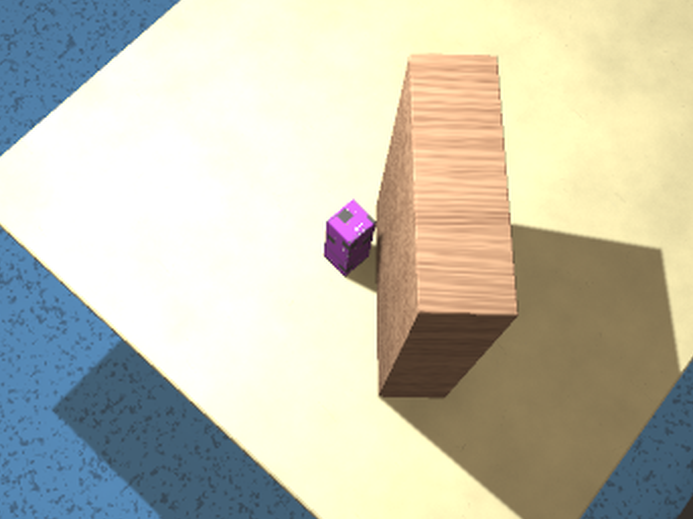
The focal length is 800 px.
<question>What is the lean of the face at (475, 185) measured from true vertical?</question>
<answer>90°.</answer>
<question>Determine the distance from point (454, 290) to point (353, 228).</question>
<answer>0.190 m.</answer>
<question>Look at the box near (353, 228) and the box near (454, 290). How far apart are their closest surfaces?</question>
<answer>0.006 m.</answer>
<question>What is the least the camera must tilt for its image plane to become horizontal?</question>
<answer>21°.</answer>
